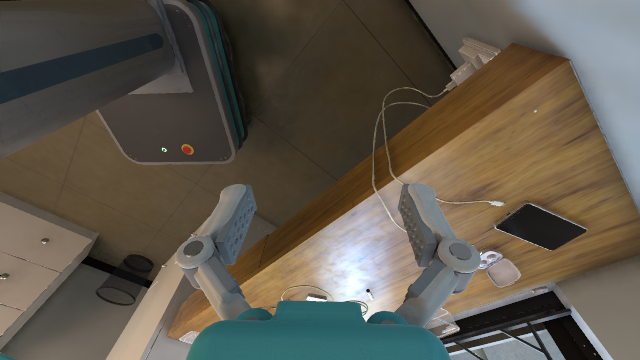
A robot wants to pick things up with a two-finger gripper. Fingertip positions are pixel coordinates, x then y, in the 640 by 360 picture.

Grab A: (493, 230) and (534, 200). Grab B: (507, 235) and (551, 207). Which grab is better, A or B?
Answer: B

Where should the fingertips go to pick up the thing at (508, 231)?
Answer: [[521, 240], [563, 213]]

